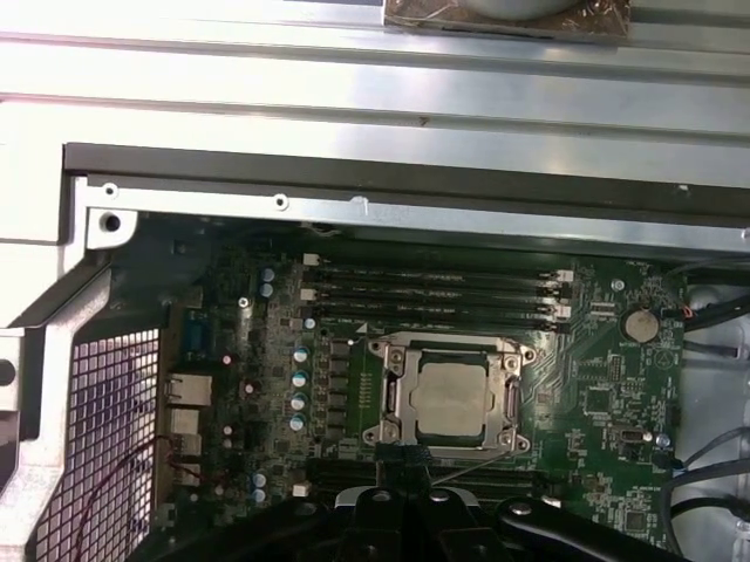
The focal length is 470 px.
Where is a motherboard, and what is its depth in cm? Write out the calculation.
Location: (524, 365)
Edge pixels: (169, 375), (676, 395)
Apparent size = sqrt((676 - 169)**2 + (395 - 375)**2) = 507 px
True size ~ 30.7 cm
Distance from the camera = focal length * true size / apparent size = 470 * 30.7 / 507 = 28.5 cm
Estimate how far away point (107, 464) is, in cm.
20.5
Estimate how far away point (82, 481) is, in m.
0.186
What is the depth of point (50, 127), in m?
0.301
